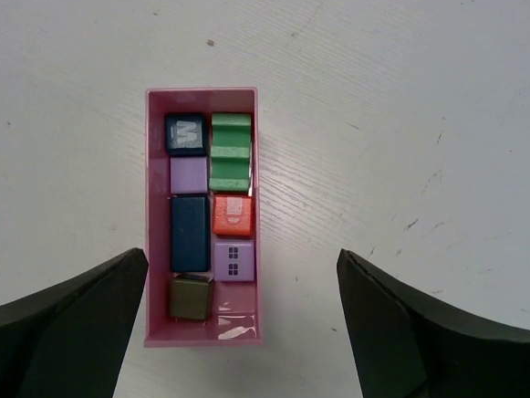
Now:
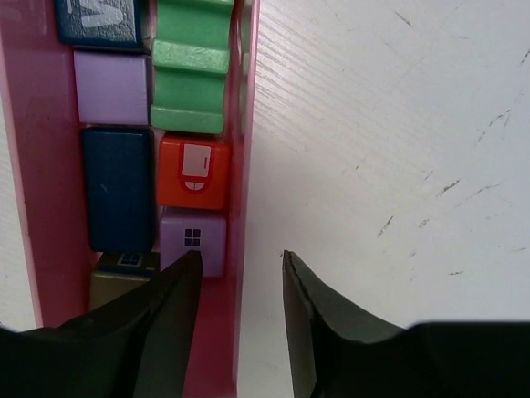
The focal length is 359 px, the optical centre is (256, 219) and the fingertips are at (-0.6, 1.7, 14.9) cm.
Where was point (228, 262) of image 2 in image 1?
[256, 269]
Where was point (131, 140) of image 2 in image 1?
[198, 200]
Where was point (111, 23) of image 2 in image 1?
[191, 140]
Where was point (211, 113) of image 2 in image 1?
[242, 179]
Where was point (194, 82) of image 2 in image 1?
[232, 165]
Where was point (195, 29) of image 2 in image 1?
[232, 139]
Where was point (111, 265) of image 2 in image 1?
[184, 277]
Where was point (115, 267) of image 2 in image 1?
[186, 277]
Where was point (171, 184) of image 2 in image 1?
[220, 220]
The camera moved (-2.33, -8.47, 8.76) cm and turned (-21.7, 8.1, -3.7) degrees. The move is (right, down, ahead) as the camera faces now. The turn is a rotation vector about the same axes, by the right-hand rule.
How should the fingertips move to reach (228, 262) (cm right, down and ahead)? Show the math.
Match in image 1: (256, 269)
Lens distortion: small
With the camera's turn undone = (256, 269) rotated by (21.7, -8.1, 3.7) degrees = (205, 129)
Disparity in y = 129 - 262 = -133 px
Pixels from centre = 129 - 219 = -90 px
Depth = (focal length × move down - pixels from centre × move ahead) / disparity = (359 × (-8.47) - (-90) × 8.76) / (-133) = (-3040.73 - (-788.4)) / (-133) = -2252.33 / (-133) = 16.9 cm
Right of the camera = (x - centre x) × depth / focal length = (228 - 256) × 16.9 / 359 = -1.3 cm
Down from the camera = (y - centre y) × depth / focal length = (262 - 219) × 16.9 / 359 = 2.0 cm
Offset = (right, down, depth) - fingertips = (-1.3, 2.0, 16.9) - (-0.6, 1.7, 14.9) = (-0.7, 0.3, 2.0) cm
Is that point where the fingertips would close? maybe
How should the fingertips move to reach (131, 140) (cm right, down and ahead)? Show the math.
Match in image 1: (198, 200)
Lens distortion: small
With the camera's turn undone = (198, 200) rotated by (21.7, -8.1, 3.7) degrees = (141, 44)
Disparity in y = 44 - 140 = -96 px
Pixels from centre = 44 - 219 = -175 px
Depth = (focal length × move down - pixels from centre × move ahead) / disparity = (359 × (-8.47) - (-175) × 8.76) / (-96) = (-3040.73 - (-1533)) / (-96) = -1507.73 / (-96) = 15.7 cm
Right of the camera = (x - centre x) × depth / focal length = (131 - 256) × 15.7 / 359 = -5.5 cm
Down from the camera = (y - centre y) × depth / focal length = (140 - 219) × 15.7 / 359 = -3.5 cm
Offset = (right, down, depth) - fingertips = (-5.5, -3.5, 15.7) - (-0.6, 1.7, 14.9) = (-4.9, -5.2, 0.8) cm
Is that point where the fingertips would close? no
